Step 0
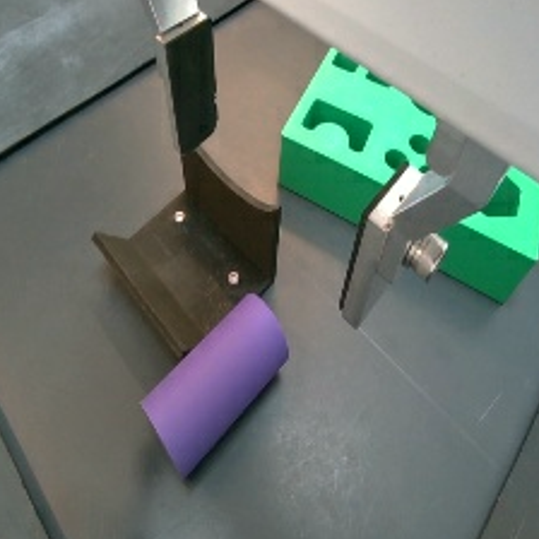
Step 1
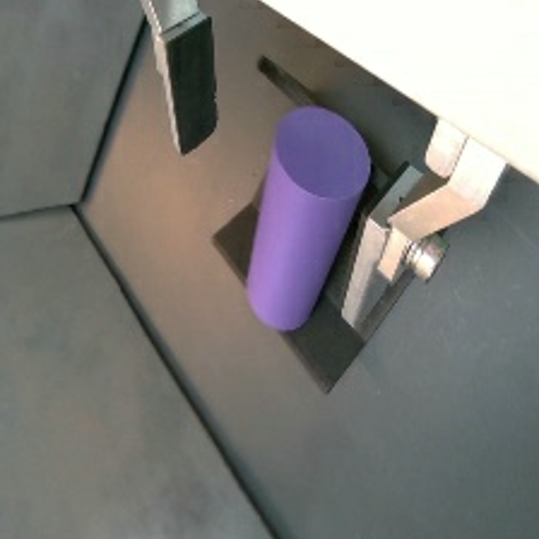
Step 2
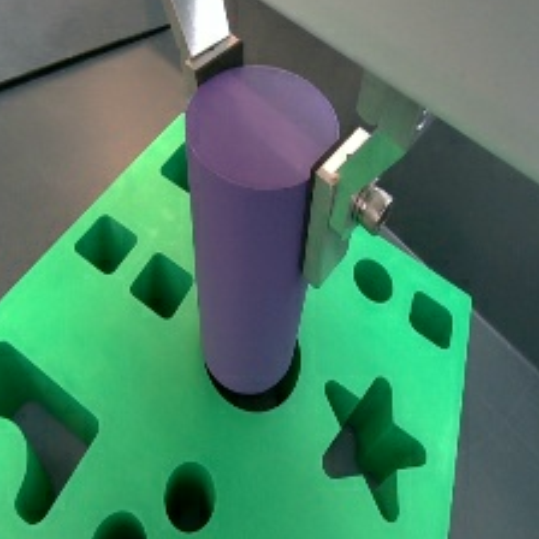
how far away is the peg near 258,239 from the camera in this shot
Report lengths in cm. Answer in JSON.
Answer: {"result_cm": 11.6}
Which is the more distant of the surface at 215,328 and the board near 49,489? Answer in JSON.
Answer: {"result": "board near 49,489"}
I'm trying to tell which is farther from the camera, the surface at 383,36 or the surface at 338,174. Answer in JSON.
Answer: {"result": "surface at 338,174"}
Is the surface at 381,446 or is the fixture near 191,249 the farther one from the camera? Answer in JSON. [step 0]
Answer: {"result": "fixture near 191,249"}
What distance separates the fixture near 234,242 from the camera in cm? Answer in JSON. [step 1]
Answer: {"result_cm": 28.3}
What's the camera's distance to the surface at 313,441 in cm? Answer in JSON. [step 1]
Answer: {"result_cm": 29.6}
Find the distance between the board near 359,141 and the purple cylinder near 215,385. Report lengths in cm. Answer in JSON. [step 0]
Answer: {"result_cm": 24.7}
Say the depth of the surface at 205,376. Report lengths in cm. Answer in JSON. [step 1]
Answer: {"result_cm": 34.3}
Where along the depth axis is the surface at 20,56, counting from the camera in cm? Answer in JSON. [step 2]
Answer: {"result_cm": 33.3}
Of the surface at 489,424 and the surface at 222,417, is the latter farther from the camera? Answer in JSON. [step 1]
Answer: {"result": true}
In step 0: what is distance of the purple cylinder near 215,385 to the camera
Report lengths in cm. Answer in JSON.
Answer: {"result_cm": 24.8}
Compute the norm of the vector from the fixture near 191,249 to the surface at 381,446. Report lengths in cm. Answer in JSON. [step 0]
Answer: {"result_cm": 20.4}
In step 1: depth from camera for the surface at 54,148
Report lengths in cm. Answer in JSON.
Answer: {"result_cm": 37.5}
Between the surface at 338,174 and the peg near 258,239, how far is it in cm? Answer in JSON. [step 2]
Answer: {"result_cm": 2.8}
